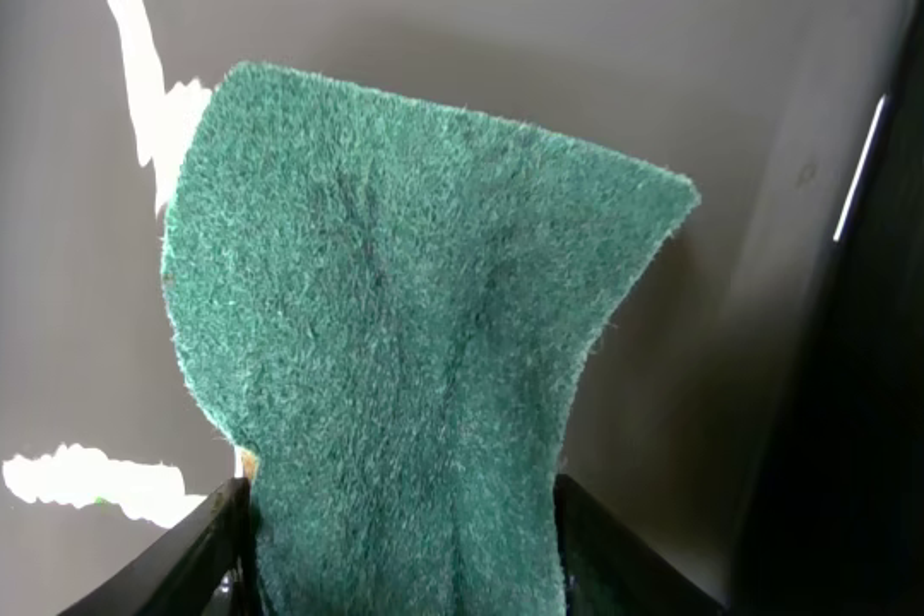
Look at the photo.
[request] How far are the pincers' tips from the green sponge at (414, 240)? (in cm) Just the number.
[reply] 4.8
